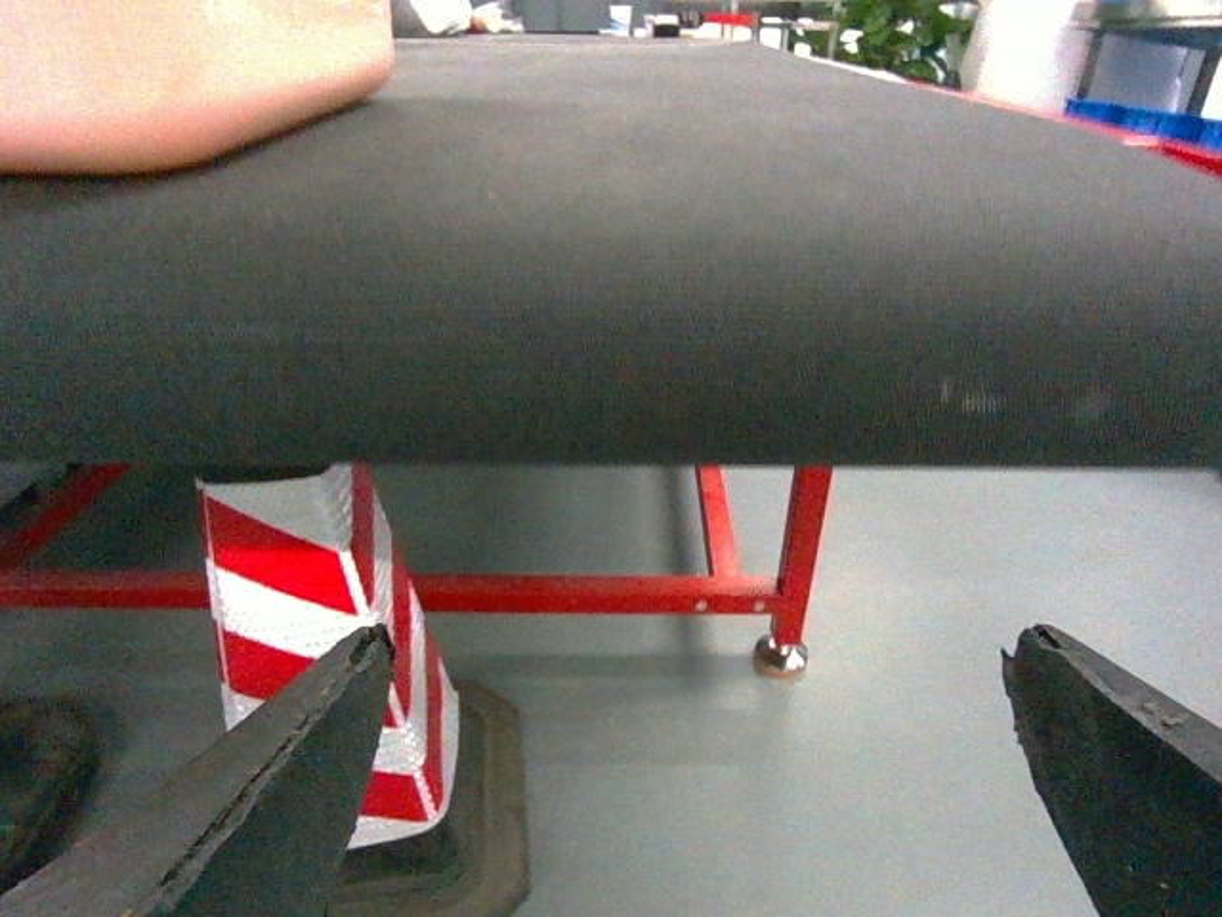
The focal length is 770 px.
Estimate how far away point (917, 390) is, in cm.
22.4
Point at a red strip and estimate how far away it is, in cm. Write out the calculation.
Location: (298, 568)
Opposite edges: (211, 530), (348, 589)
Span in the image = √((348 - 211)² + (589 - 530)²) = 149 px
Real span ≈ 11.2 cm
Distance = focal length · real span / span in the image = 770 · 11.2 / 149 = 57.9 cm
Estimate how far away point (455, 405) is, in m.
0.225
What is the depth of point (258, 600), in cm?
58.2
